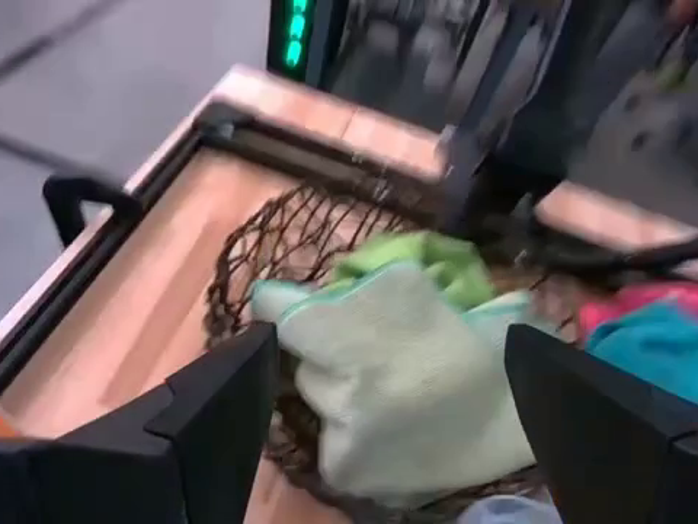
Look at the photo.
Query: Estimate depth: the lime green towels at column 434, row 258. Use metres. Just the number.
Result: 0.415
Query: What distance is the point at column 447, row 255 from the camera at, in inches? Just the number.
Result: 16.5
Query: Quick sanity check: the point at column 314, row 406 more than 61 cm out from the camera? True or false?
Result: False
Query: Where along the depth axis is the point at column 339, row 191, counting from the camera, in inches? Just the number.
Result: 23.0
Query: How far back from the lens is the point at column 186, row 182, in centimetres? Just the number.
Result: 56.6
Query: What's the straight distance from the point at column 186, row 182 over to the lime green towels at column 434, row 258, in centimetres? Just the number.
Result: 32.2
